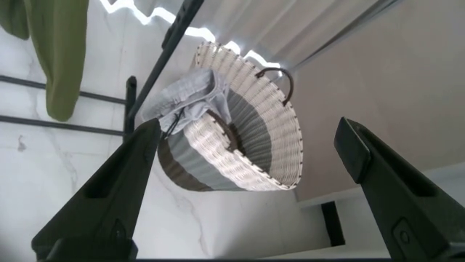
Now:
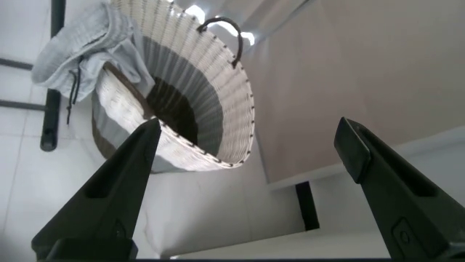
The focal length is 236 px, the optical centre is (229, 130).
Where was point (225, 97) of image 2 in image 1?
[274, 128]
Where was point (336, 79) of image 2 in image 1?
[361, 111]
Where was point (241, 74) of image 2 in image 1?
[290, 111]
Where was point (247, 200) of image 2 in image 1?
[280, 216]
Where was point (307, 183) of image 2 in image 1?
[333, 202]
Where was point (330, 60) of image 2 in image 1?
[355, 93]
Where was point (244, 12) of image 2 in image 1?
[274, 48]
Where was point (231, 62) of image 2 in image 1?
[282, 102]
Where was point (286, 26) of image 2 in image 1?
[314, 61]
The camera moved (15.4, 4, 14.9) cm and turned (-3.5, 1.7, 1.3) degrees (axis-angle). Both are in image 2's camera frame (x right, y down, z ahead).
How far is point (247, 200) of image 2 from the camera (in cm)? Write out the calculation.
Same point in image 1: (280, 216)
Lens distortion: small
With the camera's turn undone = (280, 216) rotated by (3.5, -1.7, -1.3) degrees = (274, 198)
Shift in x = 274 − 247 = 27 px
Pixels from centre = 274 − 229 = 45 px
Depth = (focal length × move right − pixels from centre × move ahead) / shift = (236 × 15.4 − 45 × 14.9) / 27 = (3634.4 − 670.5) / 27 = 2963.9 / 27 = 109.8 cm
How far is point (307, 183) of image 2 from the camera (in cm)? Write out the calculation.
Same point in image 1: (333, 202)
Lens distortion: small
With the camera's turn undone = (333, 202) rotated by (3.5, -1.7, -1.3) degrees = (325, 184)
Shift in x = 325 − 307 = 18 px
Pixels from centre = 325 − 229 = 96 px
Depth = (focal length × move right − pixels from centre × move ahead) / shift = (236 × 15.4 − 96 × 14.9) / 18 = (3634.4 − 1430.4) / 18 = 2204 / 18 = 122.4 cm
